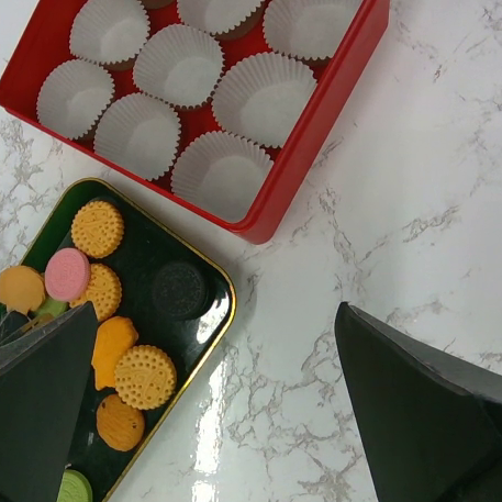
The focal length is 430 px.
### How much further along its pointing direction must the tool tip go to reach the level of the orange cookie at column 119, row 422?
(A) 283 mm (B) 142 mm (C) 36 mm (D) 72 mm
(C) 36 mm

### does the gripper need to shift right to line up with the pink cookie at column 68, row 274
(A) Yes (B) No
(B) No

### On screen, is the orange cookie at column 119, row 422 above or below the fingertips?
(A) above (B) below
(B) below

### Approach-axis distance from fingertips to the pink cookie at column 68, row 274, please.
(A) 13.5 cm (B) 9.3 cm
(A) 13.5 cm

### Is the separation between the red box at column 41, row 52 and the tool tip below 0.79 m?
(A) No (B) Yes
(B) Yes

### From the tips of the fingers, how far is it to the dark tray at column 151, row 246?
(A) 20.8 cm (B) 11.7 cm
(A) 20.8 cm

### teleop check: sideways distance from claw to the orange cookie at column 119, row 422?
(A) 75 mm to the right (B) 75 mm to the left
(B) 75 mm to the left

